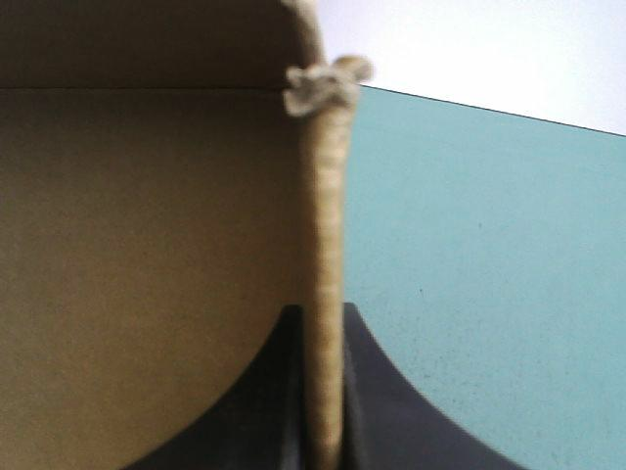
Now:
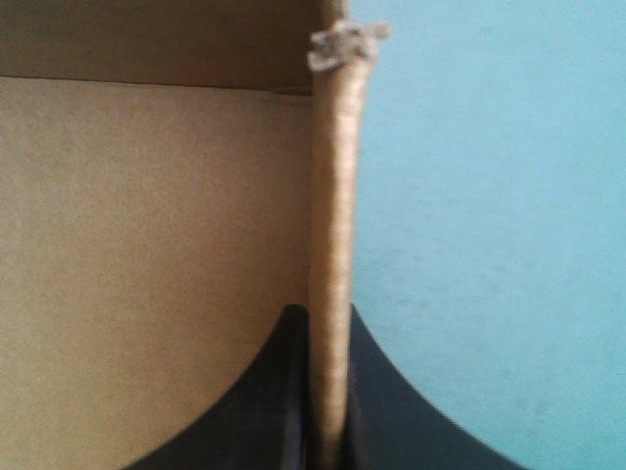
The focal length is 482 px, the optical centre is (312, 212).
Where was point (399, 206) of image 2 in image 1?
[451, 325]
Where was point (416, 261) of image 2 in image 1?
[465, 358]
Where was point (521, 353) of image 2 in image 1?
[542, 420]
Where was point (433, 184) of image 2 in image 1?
[470, 312]
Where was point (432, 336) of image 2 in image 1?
[482, 406]
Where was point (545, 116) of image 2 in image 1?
[529, 275]
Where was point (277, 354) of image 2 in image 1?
on the gripper
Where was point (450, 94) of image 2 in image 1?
[472, 263]
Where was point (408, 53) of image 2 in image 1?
[445, 242]
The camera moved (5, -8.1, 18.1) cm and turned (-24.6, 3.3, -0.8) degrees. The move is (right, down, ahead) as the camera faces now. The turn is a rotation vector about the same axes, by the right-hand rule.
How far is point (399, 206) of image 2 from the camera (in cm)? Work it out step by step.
Same point in image 1: (451, 325)
Lens distortion: small
With the camera's turn undone = (451, 325) rotated by (24.6, -3.3, 0.8) degrees = (420, 116)
Parallax in y = 116 - 206 = -90 px
Pixels from centre = 116 - 212 = -96 px
Depth = (focal length * move down - pixels from centre * move ahead) / parallax = (482 * (-8.1) - (-96) * 18.1) / (-90) = (-3904.2 - (-1737.6)) / (-90) = -2166.6 / (-90) = 24.1 cm
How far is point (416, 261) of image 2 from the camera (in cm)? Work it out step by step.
Same point in image 1: (465, 358)
Lens distortion: small
With the camera's turn undone = (465, 358) rotated by (24.6, -3.3, 0.8) degrees = (429, 148)
Parallax in y = 148 - 261 = -113 px
Pixels from centre = 148 - 212 = -64 px
Depth = (focal length * move down - pixels from centre * move ahead) / parallax = (482 * (-8.1) - (-64) * 18.1) / (-113) = (-3904.2 - (-1158.4)) / (-113) = -2745.8 / (-113) = 24.3 cm
